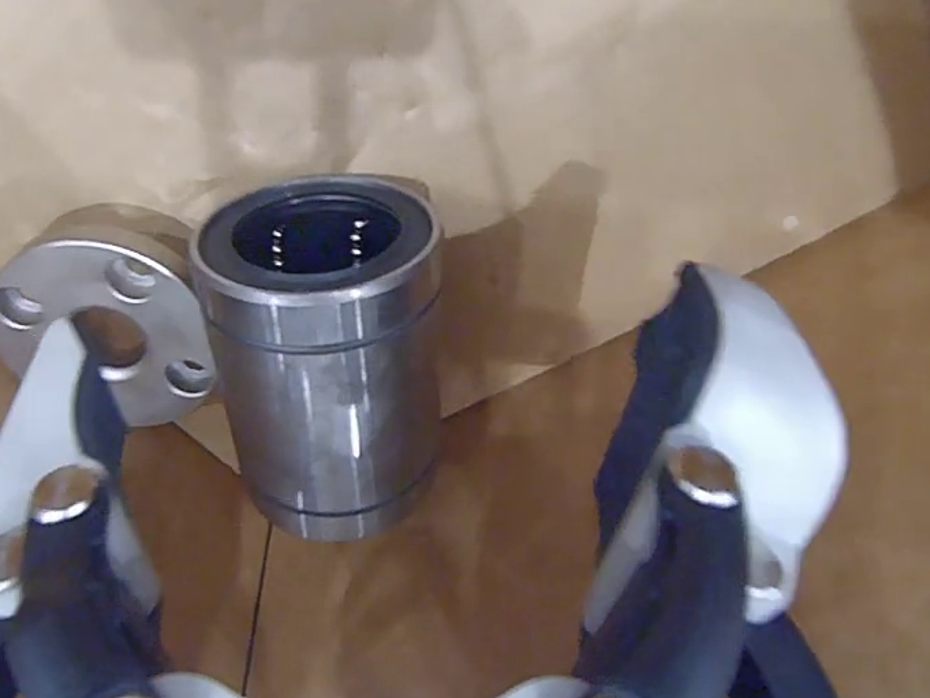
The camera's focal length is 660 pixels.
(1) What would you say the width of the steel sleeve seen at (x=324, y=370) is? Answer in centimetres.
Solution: 4.3 centimetres
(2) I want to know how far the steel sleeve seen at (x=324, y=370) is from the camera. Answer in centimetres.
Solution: 12.0 centimetres
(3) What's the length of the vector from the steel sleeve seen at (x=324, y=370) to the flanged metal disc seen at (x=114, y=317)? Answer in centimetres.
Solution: 6.4 centimetres
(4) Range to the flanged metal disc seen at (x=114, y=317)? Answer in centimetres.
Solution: 15.4 centimetres
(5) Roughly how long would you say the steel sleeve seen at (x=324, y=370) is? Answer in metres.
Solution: 0.079 metres
